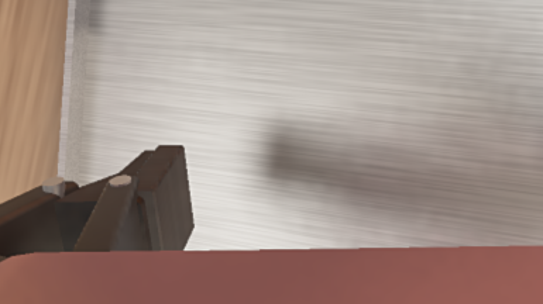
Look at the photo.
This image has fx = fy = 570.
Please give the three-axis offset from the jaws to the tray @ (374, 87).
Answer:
Left: 0.4 centimeters, then up: 1.7 centimeters, then forward: 3.0 centimeters
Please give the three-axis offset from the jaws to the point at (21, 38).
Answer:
Left: 13.1 centimeters, then up: 2.2 centimeters, then forward: 6.7 centimeters
